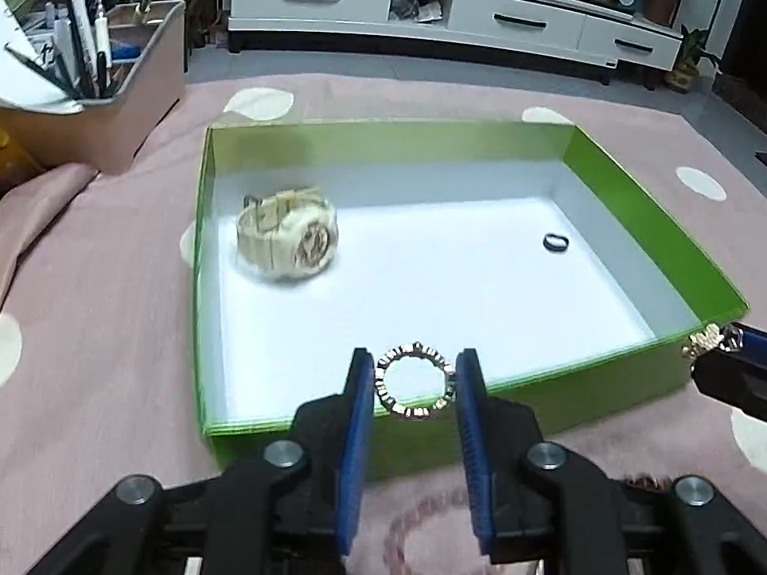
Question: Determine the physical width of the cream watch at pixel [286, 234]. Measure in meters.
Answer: 0.060m.

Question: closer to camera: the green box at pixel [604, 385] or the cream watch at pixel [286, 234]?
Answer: The green box.

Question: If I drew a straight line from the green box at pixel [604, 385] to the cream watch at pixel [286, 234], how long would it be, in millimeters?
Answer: 185mm.

